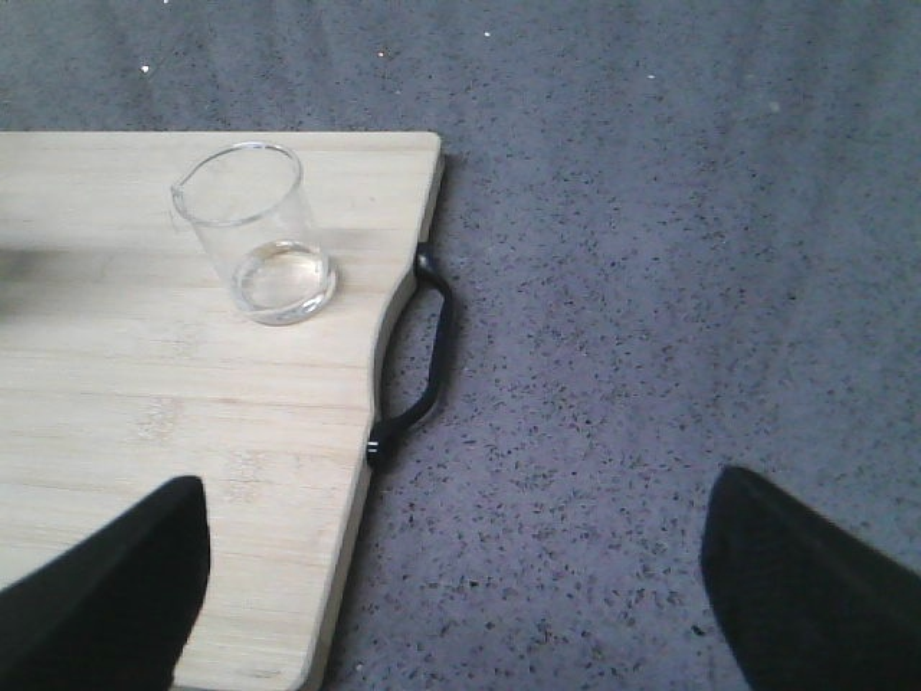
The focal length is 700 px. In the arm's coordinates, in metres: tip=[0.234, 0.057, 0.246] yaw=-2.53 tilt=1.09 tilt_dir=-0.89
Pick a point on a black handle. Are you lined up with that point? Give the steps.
Black handle: at (443, 333)
Going straight down, the gripper lands: below the picture
Offset right in the picture ≈ -0.022 m
Offset up in the picture ≈ 0.144 m
Picture right, in the arm's axes = (cos(yaw), sin(yaw)) = (cos(-2.53), sin(-2.53)) = (-0.819, -0.574)
Picture up, in the arm's axes = (-sin(yaw), cos(yaw)) = (0.574, -0.819)
Move = offset right * picture right + offset up * picture up = -0.022 * (-0.819, -0.574) + 0.144 * (0.574, -0.819) = (0.101, -0.105) m
New position = tip + move = (0.234, 0.057) + (0.101, -0.105) = (0.335, -0.048) m
Distance to move = sqrt(0.101^2 + (-0.105)^2) = 0.146 m
Lined up (within 0.02 m)? 0.146 >= 0.02, so no
